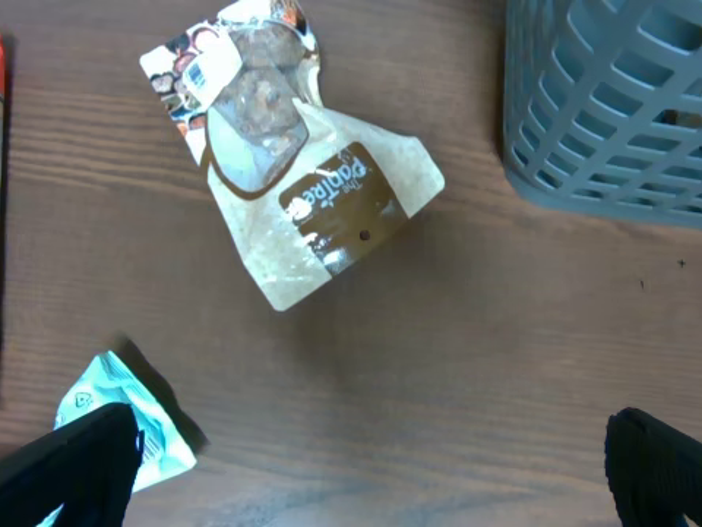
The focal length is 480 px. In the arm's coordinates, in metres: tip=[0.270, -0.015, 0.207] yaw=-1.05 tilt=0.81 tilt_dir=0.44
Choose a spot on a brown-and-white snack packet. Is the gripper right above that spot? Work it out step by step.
Brown-and-white snack packet: pixel (321, 180)
Where the gripper would land: (344, 435)
Error right in the image ~ -0.022 m
Error up in the image ~ 0.159 m
Image right, in the arm's axes = (cos(yaw), sin(yaw)) = (cos(-1.05), sin(-1.05)) = (0.498, -0.867)
Image up, in the arm's axes = (-sin(yaw), cos(yaw)) = (0.867, 0.498)
Move = error right * image right + error up * image up = -0.022 * (0.498, -0.867) + 0.159 * (0.867, 0.498) = (0.127, 0.098) m
Goal = tip + move = (0.270, -0.015) + (0.127, 0.098) = (0.397, 0.083) m
Length of the move = sqrt(0.127**2 + 0.098**2) = 0.160 m
Lined up (within 0.02 m)? 0.160 >= 0.02, so no
